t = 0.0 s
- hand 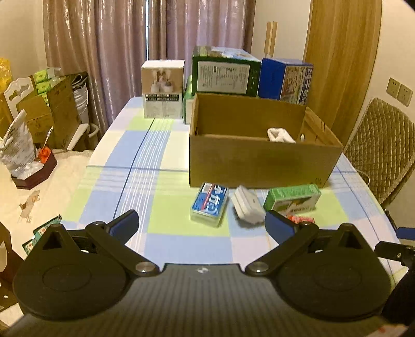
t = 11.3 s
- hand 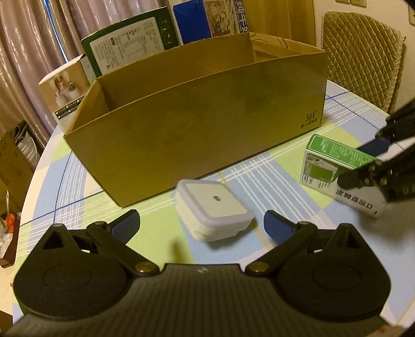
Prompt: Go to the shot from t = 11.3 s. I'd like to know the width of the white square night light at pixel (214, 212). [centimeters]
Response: 7.5

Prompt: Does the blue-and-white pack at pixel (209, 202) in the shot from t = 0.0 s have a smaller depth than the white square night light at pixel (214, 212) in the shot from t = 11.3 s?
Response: no

